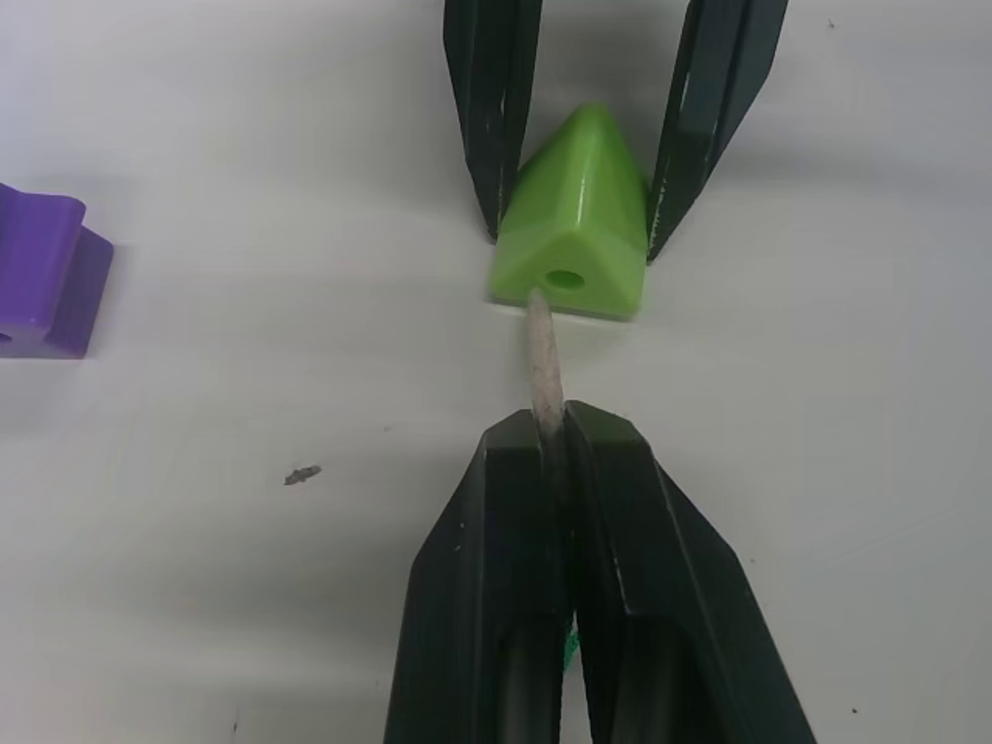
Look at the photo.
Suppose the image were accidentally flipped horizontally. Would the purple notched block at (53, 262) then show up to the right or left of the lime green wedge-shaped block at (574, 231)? right
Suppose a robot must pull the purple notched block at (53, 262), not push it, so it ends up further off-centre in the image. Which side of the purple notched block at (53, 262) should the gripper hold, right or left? left
